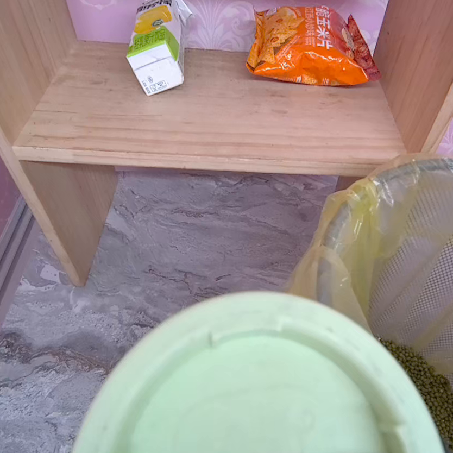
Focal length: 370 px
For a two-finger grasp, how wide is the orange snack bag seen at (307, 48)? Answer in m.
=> 0.084 metres
